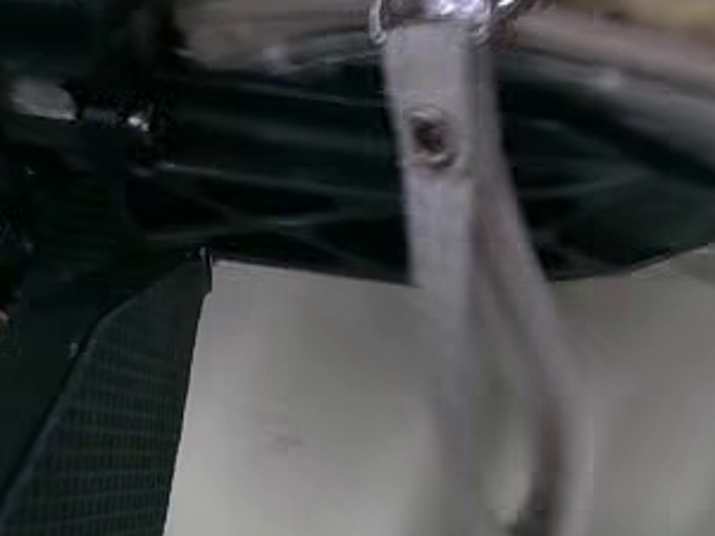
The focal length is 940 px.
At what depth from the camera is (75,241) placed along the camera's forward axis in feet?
0.393

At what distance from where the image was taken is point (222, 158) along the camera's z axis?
109 mm

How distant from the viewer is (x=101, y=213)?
118 mm

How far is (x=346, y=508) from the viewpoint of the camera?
170 millimetres

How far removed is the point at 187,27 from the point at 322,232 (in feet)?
0.094

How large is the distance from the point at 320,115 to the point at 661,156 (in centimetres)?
3.9

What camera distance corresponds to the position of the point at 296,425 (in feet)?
0.568

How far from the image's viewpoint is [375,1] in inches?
3.77

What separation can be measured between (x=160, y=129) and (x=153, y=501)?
0.043 meters

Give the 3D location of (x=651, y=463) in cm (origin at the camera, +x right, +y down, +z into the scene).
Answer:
(5.3, 3.5, 16.8)

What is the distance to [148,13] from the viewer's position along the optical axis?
0.347 feet

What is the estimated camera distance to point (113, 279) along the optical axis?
0.084 m

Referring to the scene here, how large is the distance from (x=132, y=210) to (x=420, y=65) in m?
0.043

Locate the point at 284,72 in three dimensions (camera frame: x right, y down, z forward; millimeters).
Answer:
(-8, -22, 107)

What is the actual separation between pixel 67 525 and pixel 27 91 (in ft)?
0.180

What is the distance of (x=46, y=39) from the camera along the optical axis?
9.5cm

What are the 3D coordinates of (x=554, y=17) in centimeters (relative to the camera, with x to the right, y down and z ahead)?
(2.1, -2.6, 9.5)
